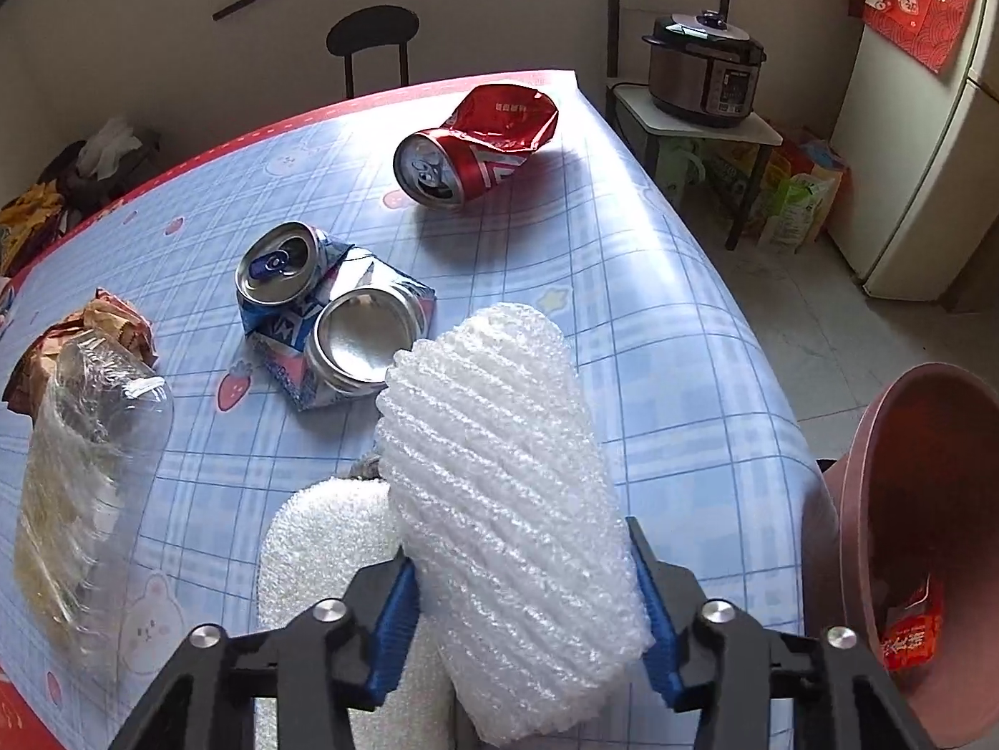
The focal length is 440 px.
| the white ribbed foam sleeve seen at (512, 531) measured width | 5 centimeters |
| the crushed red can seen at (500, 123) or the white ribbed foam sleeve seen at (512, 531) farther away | the crushed red can |
